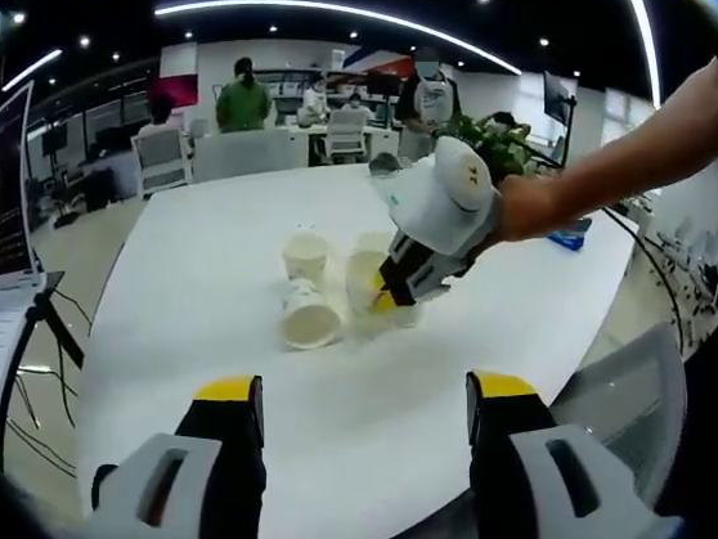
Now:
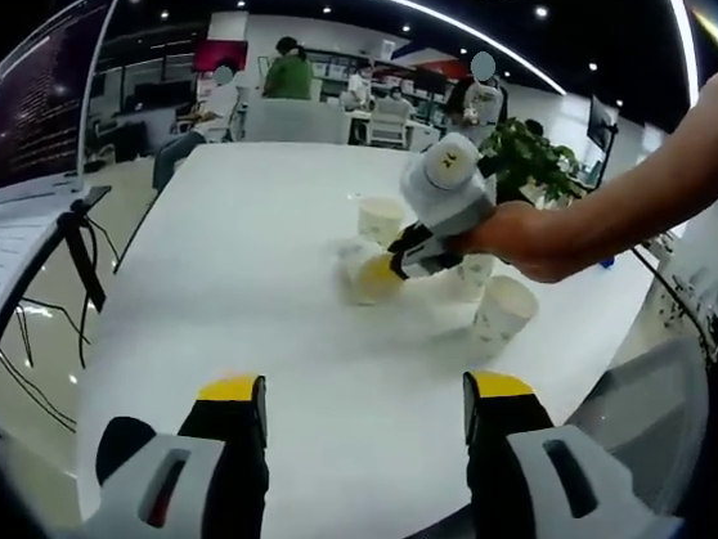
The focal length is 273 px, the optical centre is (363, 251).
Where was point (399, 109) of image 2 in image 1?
[356, 118]
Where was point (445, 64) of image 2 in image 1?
[398, 65]
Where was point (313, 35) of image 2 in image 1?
[263, 55]
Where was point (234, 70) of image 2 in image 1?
[188, 105]
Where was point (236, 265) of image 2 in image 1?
[188, 322]
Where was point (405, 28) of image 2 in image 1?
[353, 35]
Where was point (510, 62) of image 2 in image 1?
[461, 51]
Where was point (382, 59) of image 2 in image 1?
[334, 69]
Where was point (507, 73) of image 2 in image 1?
[461, 63]
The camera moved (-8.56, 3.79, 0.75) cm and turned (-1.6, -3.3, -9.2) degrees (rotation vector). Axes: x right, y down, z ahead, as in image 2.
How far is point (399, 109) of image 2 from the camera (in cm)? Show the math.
In image 1: (356, 118)
Lens distortion: too large to triangulate
Estimated depth ≈ 261.3 cm
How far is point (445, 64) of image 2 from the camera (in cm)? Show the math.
In image 1: (398, 65)
Lens distortion: too large to triangulate
Estimated depth ≈ 437.0 cm
